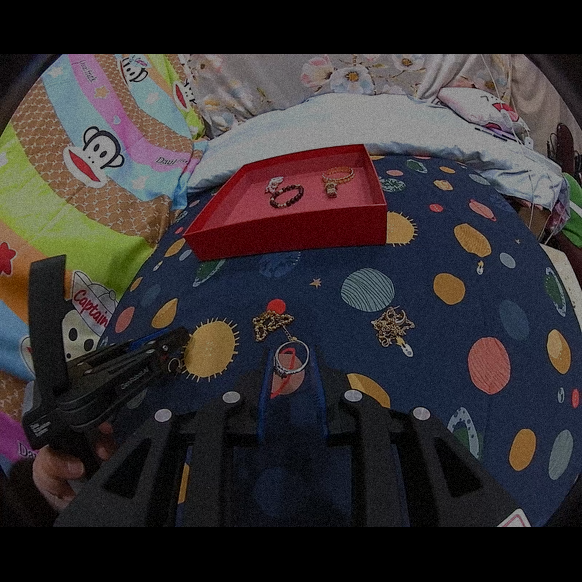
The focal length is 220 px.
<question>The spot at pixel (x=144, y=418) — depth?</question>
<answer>It's about 0.172 metres away.</answer>
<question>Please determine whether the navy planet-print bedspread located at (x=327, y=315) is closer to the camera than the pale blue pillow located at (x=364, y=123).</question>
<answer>yes</answer>
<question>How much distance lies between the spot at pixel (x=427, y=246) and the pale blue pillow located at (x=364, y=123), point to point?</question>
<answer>I'd say 0.530 metres.</answer>
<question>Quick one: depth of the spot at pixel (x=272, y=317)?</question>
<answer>Looks like 0.207 metres.</answer>
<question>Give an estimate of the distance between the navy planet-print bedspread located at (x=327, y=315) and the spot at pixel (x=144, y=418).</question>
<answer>Estimated: 0.214 metres.</answer>
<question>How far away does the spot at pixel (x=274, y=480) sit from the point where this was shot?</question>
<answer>It's about 0.122 metres away.</answer>
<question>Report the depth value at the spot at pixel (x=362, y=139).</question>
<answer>Its depth is about 0.375 metres.</answer>
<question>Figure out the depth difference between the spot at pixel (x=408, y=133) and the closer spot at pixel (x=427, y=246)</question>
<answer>Around 0.173 metres, I think.</answer>
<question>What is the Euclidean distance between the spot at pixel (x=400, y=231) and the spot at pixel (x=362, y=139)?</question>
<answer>That's roughly 0.300 metres.</answer>
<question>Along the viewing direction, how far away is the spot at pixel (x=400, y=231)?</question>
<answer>The spot at pixel (x=400, y=231) sits about 0.229 metres away.</answer>
